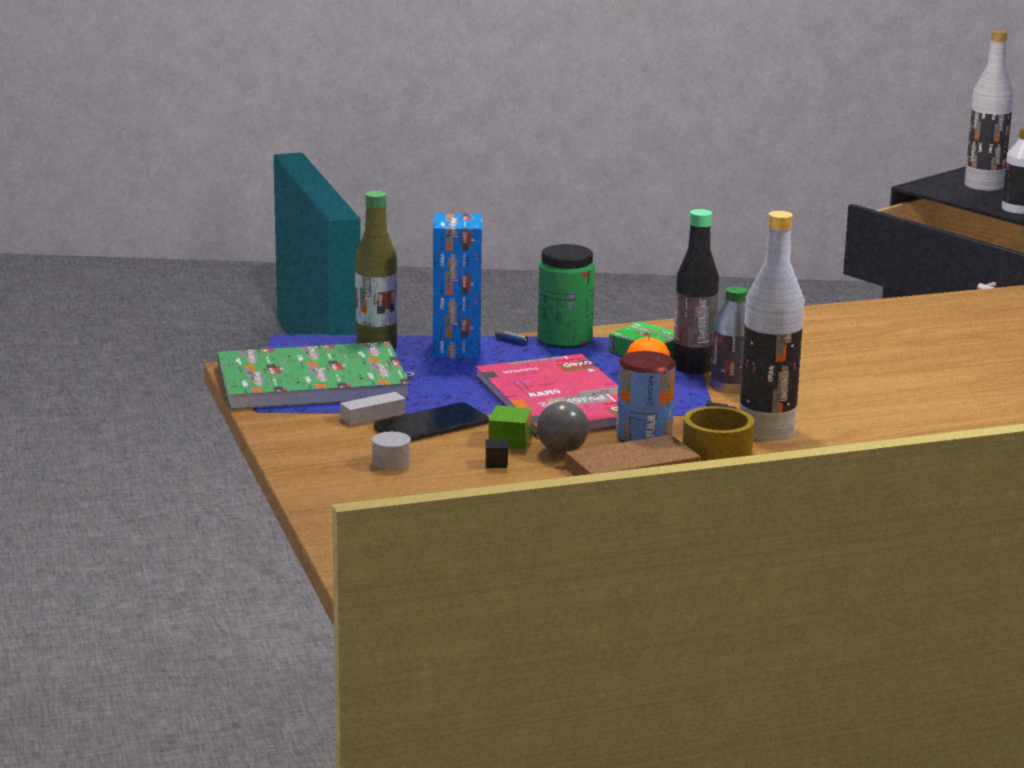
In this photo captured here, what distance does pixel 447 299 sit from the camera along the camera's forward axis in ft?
10.135

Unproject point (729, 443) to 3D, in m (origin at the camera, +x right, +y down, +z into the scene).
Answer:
(0.278, 0.076, 2.759)

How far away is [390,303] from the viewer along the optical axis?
312.2 centimetres

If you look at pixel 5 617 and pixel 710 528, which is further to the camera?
pixel 5 617

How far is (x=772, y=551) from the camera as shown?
2474 millimetres

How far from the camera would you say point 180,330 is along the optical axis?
551.8cm

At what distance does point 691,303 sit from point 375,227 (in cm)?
46.4

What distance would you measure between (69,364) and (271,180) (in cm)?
95.6

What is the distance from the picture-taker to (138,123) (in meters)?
5.928

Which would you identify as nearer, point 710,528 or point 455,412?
point 710,528

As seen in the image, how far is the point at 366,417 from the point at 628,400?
1.169ft

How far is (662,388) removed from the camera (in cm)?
280.1

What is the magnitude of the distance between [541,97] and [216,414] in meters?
1.421

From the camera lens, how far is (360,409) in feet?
9.451

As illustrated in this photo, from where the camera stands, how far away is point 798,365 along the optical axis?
9.311ft

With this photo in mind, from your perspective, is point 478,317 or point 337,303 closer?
point 478,317

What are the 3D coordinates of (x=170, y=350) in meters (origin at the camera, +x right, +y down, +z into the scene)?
(-0.852, -0.084, 5.381)
